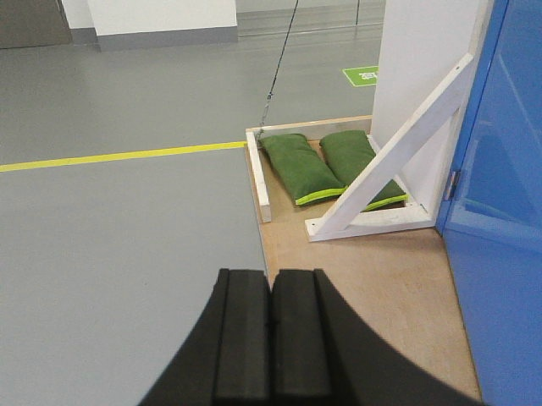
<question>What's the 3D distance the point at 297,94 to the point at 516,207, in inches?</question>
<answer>It comes to 62.6 inches.</answer>
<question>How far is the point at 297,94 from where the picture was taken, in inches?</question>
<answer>90.6 inches from the camera.</answer>
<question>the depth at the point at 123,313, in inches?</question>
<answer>Estimated at 46.4 inches.</answer>
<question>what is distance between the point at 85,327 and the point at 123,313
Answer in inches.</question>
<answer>Estimated: 4.0 inches.</answer>
